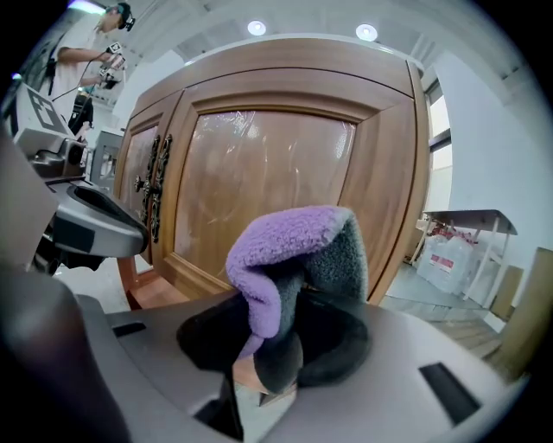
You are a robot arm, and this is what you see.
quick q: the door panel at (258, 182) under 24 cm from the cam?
Yes

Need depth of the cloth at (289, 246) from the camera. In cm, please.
Maybe 6.1 cm.

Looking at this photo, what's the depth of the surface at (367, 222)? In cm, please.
Approximately 8.3 cm.

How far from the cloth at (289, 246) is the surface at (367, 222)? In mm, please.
Straight line: 64 mm.

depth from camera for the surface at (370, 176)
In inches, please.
Close to 3.1 in.

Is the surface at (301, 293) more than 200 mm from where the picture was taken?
No

